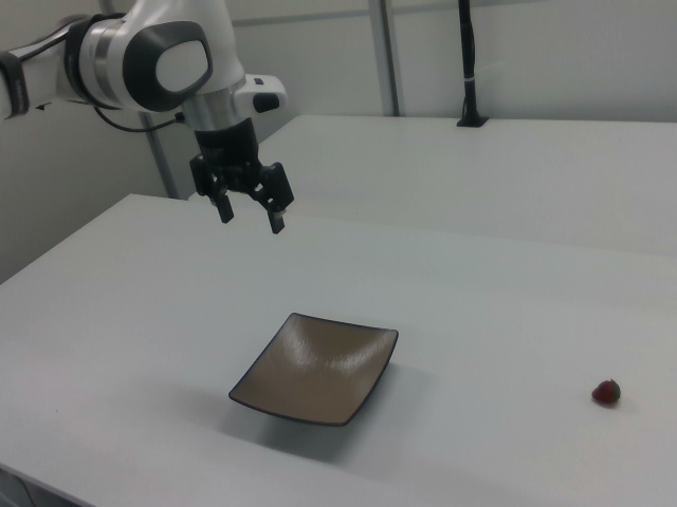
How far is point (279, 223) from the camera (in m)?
0.875
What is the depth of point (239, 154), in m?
0.814
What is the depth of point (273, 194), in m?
0.837
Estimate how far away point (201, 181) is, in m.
0.897
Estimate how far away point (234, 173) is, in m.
0.853
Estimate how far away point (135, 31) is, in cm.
65.8
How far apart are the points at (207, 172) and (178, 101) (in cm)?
20.4
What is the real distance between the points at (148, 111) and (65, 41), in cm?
12.1
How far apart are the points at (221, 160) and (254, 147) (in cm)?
4.7
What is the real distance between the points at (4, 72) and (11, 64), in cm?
1.2
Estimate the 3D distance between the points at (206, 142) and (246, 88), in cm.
8.6
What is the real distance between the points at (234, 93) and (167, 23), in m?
0.118
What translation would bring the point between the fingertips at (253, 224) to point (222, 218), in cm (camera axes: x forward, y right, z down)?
0.9, -4.5, -1.0
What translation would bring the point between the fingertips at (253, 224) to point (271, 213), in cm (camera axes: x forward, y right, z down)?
-5.1, 3.1, -1.2
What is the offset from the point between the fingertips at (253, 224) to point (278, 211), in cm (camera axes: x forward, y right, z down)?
-4.9, 4.1, -1.5
